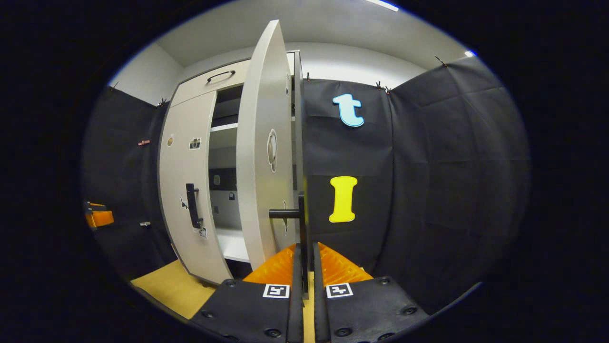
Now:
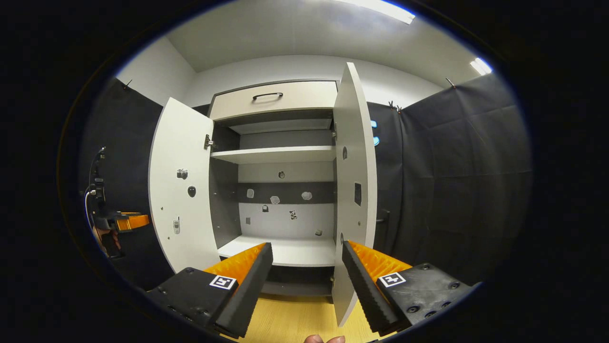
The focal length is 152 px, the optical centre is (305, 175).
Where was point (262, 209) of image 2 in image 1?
[229, 197]
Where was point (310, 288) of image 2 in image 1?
hidden
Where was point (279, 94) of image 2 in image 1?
[232, 72]
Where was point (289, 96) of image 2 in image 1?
[241, 72]
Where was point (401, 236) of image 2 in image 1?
[393, 229]
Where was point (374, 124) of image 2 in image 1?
[358, 104]
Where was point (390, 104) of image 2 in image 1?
[377, 84]
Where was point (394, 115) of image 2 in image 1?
[382, 95]
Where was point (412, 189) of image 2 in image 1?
[404, 176]
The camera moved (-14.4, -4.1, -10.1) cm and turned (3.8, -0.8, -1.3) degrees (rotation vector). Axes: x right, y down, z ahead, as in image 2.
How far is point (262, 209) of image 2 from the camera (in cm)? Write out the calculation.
Match in image 1: (229, 197)
Lens distortion: too large to triangulate
Depth ≈ 78.9 cm
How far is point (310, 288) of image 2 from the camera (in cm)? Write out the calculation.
Match in image 1: hidden, so can't triangulate
Depth ≈ 56.0 cm
